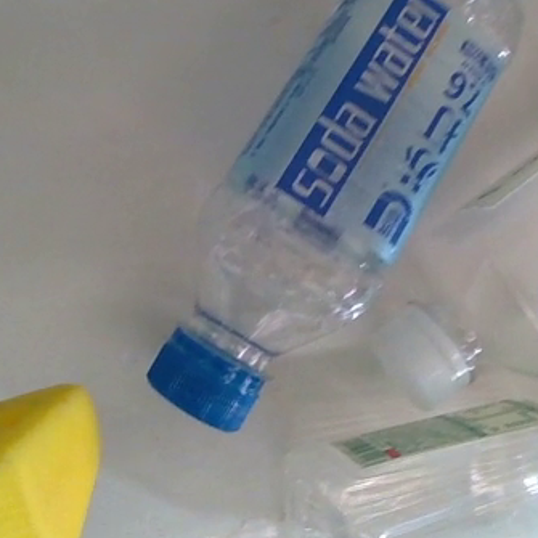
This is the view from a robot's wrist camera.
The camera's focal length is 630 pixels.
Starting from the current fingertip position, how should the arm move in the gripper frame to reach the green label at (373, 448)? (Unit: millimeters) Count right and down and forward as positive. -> (12, 83, 67)
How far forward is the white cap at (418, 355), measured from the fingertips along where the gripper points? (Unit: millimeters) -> 85
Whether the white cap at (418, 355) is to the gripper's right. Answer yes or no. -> Yes.
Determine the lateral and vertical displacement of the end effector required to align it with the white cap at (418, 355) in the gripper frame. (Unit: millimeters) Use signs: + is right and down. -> (27, 62)
